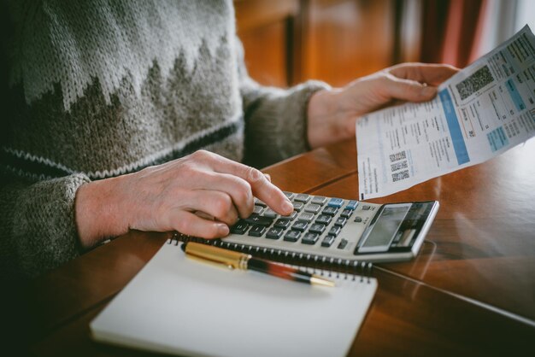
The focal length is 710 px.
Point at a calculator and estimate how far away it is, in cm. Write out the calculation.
Position in the image: (338, 229)
Opposite edges: (231, 229), (429, 227)
Size in the image = sqrt((429 - 231)^2 + (229 - 227)^2) = 198 px
Physical size ≈ 16.5 cm
Depth = focal length * physical size / size in the image = 710 * 16.5 / 198 = 59.2 cm
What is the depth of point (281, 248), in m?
0.579
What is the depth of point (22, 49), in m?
0.714
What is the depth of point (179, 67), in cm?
84.9
